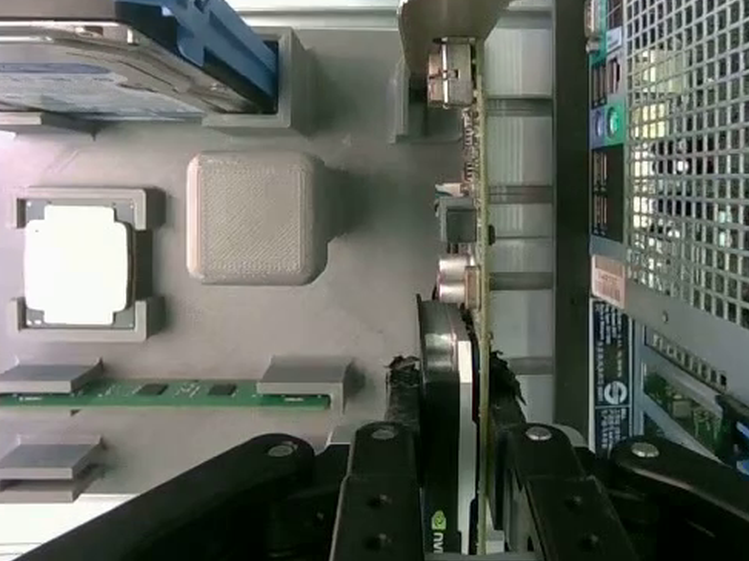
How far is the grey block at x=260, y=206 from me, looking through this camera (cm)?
About 12.8 cm.
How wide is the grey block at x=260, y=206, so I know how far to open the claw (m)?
0.032 m or so.
